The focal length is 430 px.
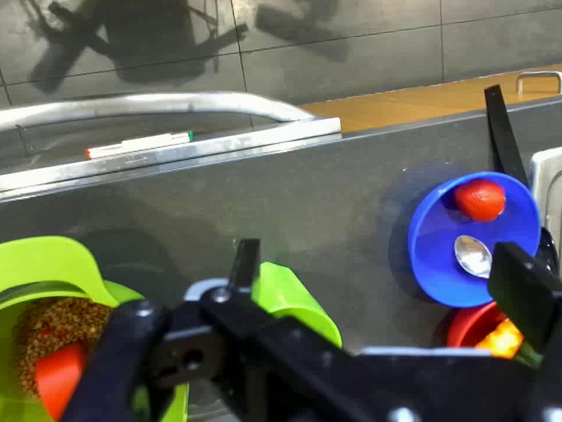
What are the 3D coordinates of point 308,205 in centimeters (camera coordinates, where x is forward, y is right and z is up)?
(41.8, 2.7, 0.5)

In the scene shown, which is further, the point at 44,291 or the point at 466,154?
the point at 466,154

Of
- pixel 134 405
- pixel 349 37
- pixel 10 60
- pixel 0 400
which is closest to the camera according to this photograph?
pixel 134 405

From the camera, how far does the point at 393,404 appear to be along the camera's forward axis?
0.070 meters

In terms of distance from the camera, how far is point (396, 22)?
4.131 feet

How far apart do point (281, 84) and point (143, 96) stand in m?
0.824

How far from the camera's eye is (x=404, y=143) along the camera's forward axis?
419 mm

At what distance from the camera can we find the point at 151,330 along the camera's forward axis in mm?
100

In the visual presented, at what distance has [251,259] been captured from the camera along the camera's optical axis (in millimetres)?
138

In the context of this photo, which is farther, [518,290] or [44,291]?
[44,291]

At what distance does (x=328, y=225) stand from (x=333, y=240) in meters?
0.016

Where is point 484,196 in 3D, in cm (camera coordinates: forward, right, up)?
(40.6, 19.6, 1.4)

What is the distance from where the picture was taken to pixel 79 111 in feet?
1.458

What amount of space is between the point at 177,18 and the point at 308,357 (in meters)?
1.211

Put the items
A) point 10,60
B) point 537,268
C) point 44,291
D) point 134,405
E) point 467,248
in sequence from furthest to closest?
point 10,60
point 467,248
point 44,291
point 537,268
point 134,405

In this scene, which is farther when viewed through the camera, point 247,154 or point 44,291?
point 247,154

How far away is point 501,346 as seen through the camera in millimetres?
433

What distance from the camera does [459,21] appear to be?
4.273 ft

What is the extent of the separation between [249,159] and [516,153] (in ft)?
0.893

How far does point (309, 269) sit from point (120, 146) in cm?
22.5

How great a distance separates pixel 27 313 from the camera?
378 mm

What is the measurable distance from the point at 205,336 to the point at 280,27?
121.0cm

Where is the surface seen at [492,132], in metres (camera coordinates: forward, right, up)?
(0.432, 0.217, 0.080)
